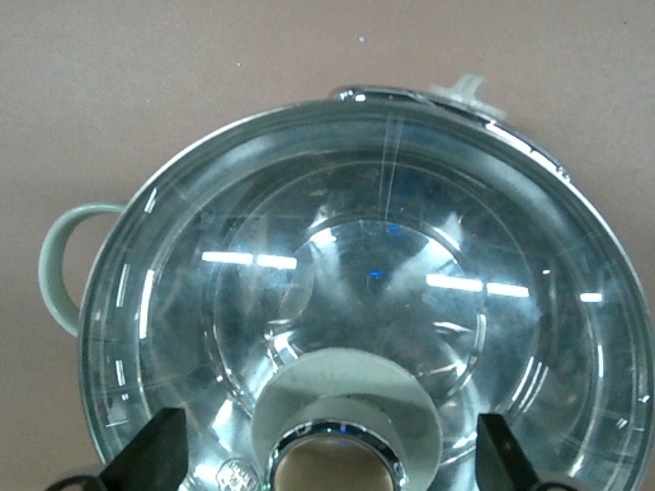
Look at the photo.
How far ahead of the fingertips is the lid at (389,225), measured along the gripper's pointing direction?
0.110 m or so.
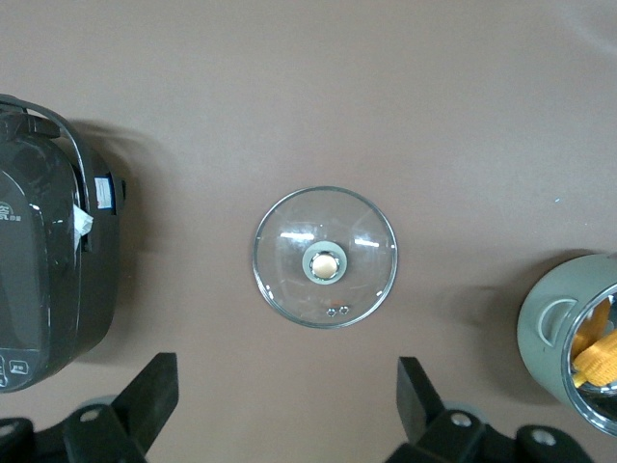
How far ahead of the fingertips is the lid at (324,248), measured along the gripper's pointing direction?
0.422 m or so.
